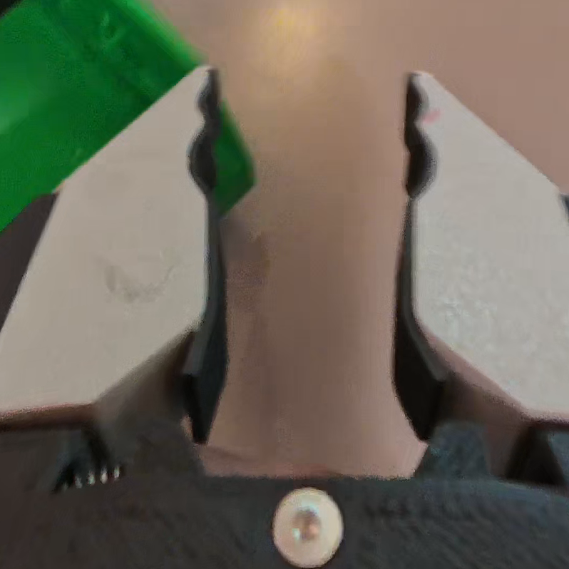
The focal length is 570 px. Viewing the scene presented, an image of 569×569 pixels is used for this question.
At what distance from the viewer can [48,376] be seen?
0.07 metres

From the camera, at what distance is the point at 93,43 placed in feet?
0.72

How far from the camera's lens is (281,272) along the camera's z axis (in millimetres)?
240

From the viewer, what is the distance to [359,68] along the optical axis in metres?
0.24

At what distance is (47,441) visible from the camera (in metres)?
0.07

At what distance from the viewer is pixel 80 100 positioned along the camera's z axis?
0.809 feet

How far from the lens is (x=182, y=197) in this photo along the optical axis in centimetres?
9.2

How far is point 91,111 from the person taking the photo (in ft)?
0.81

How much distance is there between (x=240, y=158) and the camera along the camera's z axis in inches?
7.51
